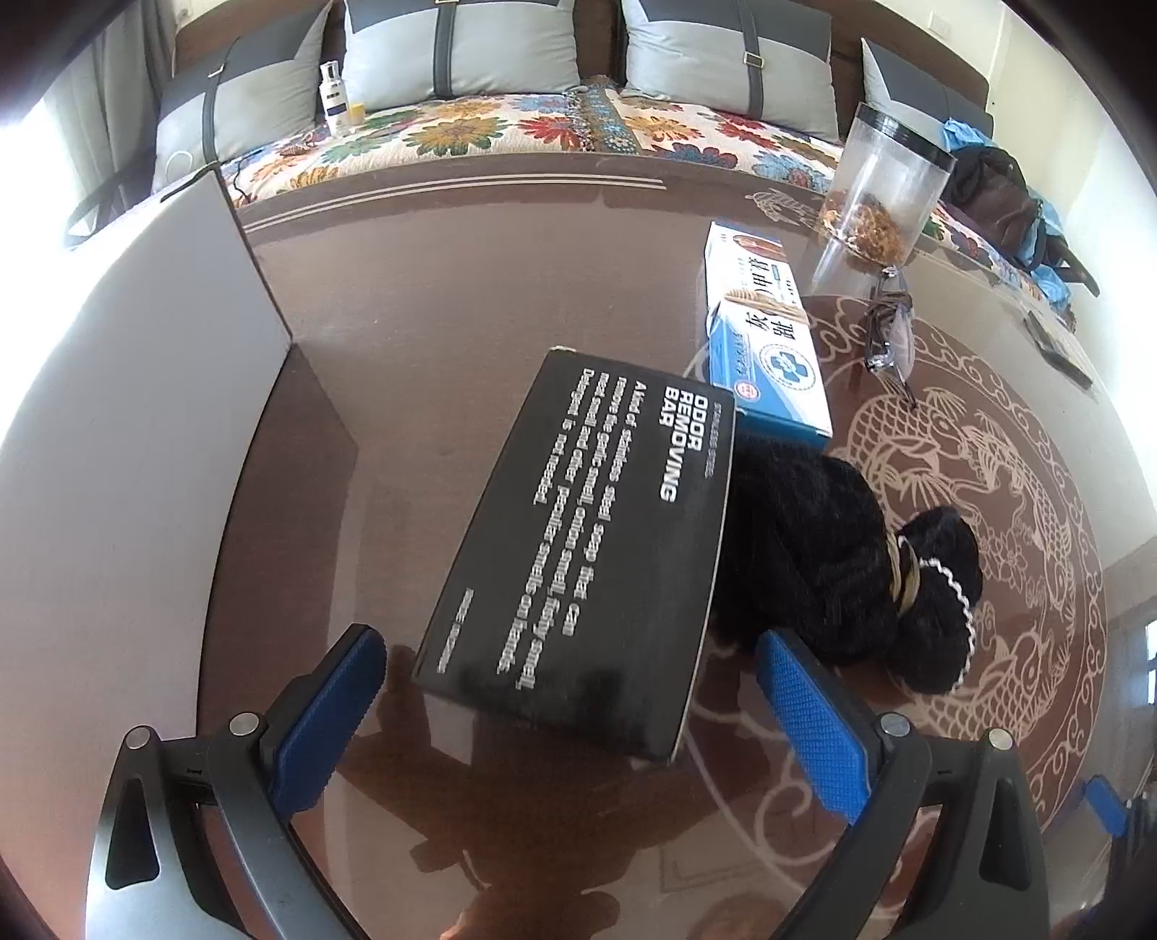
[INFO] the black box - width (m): 0.06
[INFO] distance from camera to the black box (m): 0.10
